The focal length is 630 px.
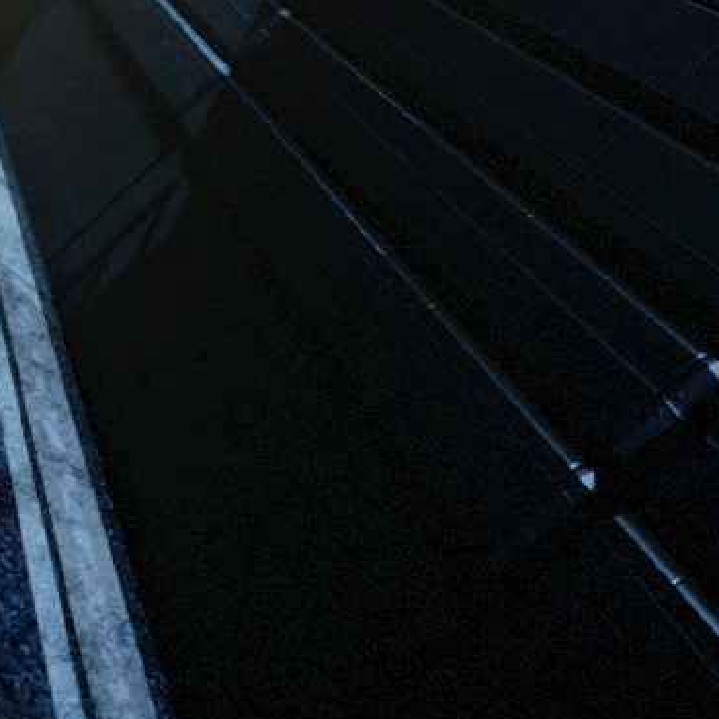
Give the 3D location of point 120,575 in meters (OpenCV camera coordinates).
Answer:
(-1.74, 1.59, 4.91)

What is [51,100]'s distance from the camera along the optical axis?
30.7ft

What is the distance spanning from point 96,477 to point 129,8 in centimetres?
671

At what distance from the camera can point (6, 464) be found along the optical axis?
15.9 feet

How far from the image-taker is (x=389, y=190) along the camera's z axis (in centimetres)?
493

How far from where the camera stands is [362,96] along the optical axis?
219 inches

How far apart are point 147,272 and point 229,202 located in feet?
3.82

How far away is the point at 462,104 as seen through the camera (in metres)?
4.90

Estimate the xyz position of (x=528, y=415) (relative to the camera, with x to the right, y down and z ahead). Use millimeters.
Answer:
(1014, 328, 3641)

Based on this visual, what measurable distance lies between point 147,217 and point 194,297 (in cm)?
151

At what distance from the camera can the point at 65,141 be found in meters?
8.60

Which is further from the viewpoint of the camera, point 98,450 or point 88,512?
point 98,450

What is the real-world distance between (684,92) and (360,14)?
345 centimetres

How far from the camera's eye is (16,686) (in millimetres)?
3675

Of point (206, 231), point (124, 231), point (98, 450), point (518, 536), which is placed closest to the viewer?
point (518, 536)

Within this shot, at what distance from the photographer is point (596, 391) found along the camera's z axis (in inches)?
136

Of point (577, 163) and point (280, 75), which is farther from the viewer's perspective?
point (280, 75)

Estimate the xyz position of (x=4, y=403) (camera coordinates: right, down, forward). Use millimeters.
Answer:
(-2791, 339, 5334)

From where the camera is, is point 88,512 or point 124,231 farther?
point 124,231

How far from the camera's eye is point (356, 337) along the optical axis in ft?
14.8

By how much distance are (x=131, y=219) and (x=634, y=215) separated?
5340 mm

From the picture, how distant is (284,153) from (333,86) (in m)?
0.79

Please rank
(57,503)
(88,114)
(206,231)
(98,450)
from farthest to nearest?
(88,114)
(206,231)
(98,450)
(57,503)
